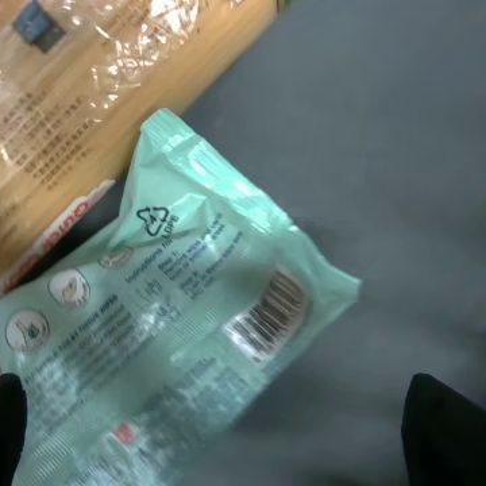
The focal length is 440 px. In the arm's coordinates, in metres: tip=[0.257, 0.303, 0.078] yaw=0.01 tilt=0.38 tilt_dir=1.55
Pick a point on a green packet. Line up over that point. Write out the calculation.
Green packet: pixel (155, 330)
Spot straight below the gripper: (202, 348)
Gap right in the image ≈ -0.014 m
Gap up in the image ≈ 0.006 m
Image right, in the arm's axes = (cos(yaw), sin(yaw)) = (cos(0.01), sin(0.01)) = (1.000, 0.010)
Image up, in the arm's axes = (-sin(yaw), cos(yaw)) = (-0.010, 1.000)
Move = gap right * image right + gap up * image up = -0.014 * (1.000, 0.010) + 0.006 * (-0.010, 1.000) = (-0.014, 0.006) m
Goal = tip + move = (0.257, 0.303) + (-0.014, 0.006) = (0.243, 0.309) m
Distance to move = sqrt((-0.014)^2 + 0.006^2) = 0.015 m
Already lined up (within 0.02 m)? 0.015 < 0.02, so yes
